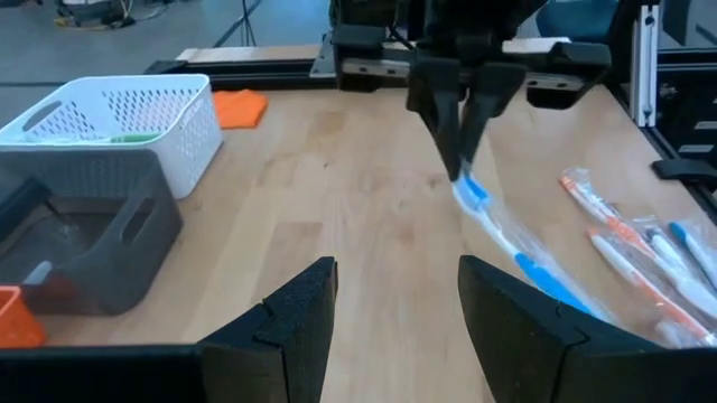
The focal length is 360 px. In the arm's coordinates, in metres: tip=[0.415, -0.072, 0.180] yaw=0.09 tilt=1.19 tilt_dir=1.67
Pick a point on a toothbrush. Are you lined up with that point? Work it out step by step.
Toothbrush: pixel (683, 236)
Where the gripper would land if lowered vertically: below the picture
Error right in the picture ≈ 0.270 m
Error up in the picture ≈ 0.149 m
Picture right, in the arm's axes = (cos(yaw), sin(yaw)) = (cos(0.09), sin(0.09)) = (0.996, 0.090)
Picture up, in the arm's axes = (-sin(yaw), cos(yaw)) = (-0.090, 0.996)
Move = error right × picture right + error up × picture up = 0.270 × (0.996, 0.090) + 0.149 × (-0.090, 0.996) = (0.256, 0.173) m
Target = tip + move = (0.415, -0.072) + (0.256, 0.173) = (0.671, 0.101) m
Distance to move = √(0.256² + 0.173²) = 0.309 m
Lined up (within 0.02 m)? 0.309 ≥ 0.02, so no
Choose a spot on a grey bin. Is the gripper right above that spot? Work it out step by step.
Grey bin: pixel (91, 218)
Where the gripper would land if lowered vertically: below the picture
Error right in the picture ≈ -0.320 m
Error up in the picture ≈ 0.221 m
Picture right, in the arm's axes = (cos(yaw), sin(yaw)) = (cos(0.09), sin(0.09)) = (0.996, 0.090)
Picture up, in the arm's axes = (-sin(yaw), cos(yaw)) = (-0.090, 0.996)
Move = error right × picture right + error up × picture up = -0.320 × (0.996, 0.090) + 0.221 × (-0.090, 0.996) = (-0.339, 0.191) m
Target = tip + move = (0.415, -0.072) + (-0.339, 0.191) = (0.076, 0.119) m
Distance to move = √((-0.339)² + 0.191²) = 0.389 m
Lined up (within 0.02 m)? 0.389 ≥ 0.02, so no
